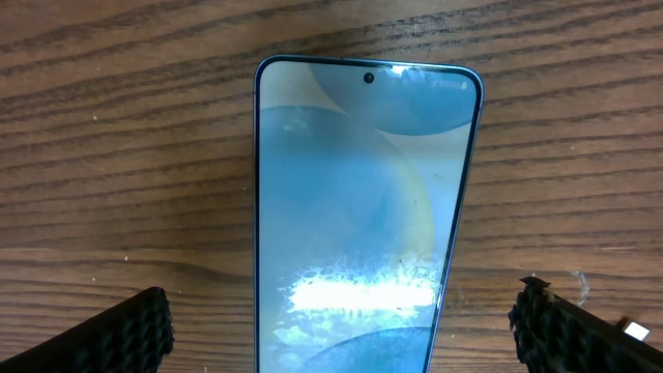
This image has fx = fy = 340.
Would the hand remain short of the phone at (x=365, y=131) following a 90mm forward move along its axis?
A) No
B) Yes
A) No
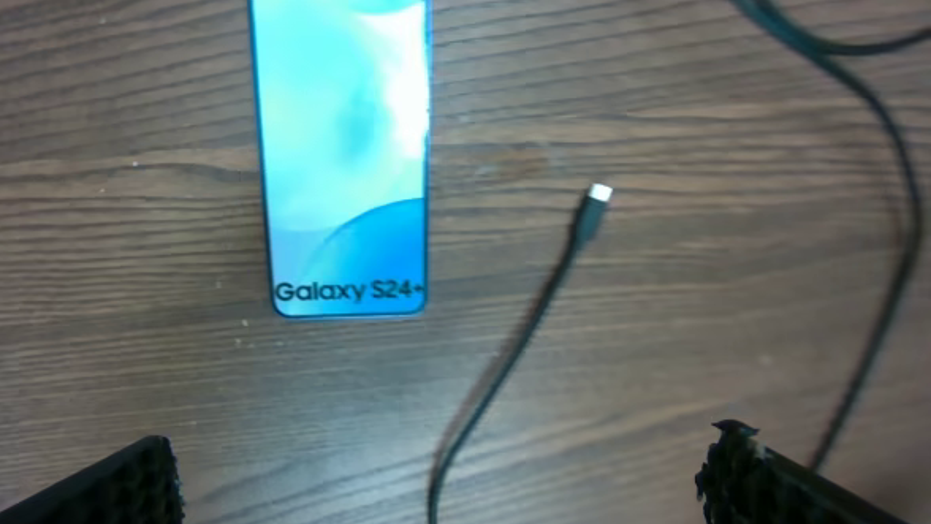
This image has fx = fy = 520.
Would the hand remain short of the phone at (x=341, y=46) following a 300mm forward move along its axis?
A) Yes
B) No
B) No
